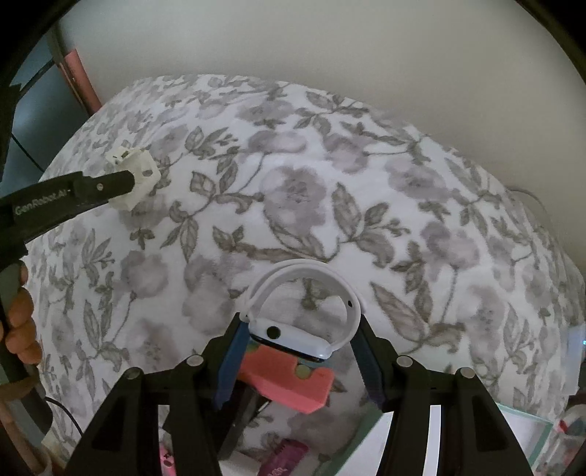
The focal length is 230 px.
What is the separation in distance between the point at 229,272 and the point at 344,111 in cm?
24.8

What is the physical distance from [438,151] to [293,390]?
0.300 meters

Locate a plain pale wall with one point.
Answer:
(329, 44)

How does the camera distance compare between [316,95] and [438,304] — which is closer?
[438,304]

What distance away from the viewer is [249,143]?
228mm

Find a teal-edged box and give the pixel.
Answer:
[513, 420]

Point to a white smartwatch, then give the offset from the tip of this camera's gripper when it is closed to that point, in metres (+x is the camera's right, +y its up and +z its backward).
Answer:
(289, 335), offset (-0.004, 0.004, 0.037)

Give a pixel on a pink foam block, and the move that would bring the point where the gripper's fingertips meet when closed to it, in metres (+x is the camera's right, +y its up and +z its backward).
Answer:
[289,381], offset (-0.006, -0.038, 0.008)

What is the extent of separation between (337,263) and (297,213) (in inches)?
2.19

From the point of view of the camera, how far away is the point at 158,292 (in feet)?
0.559

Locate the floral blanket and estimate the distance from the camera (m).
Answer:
(293,201), 0.197 m

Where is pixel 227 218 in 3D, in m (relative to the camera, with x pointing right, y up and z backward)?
(-0.061, 0.035, -0.192)

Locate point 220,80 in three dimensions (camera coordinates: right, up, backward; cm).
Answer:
(-14.1, 32.9, -30.5)

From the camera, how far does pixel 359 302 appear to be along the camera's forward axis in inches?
4.25

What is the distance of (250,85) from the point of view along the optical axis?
0.286 meters

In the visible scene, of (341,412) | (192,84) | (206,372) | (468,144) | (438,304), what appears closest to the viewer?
(206,372)

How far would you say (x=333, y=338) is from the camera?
0.511 feet

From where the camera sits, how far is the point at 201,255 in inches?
7.12

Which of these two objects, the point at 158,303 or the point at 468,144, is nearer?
the point at 158,303

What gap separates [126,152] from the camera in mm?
138

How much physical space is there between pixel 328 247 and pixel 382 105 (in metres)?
0.254

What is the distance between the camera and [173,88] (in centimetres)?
31.6
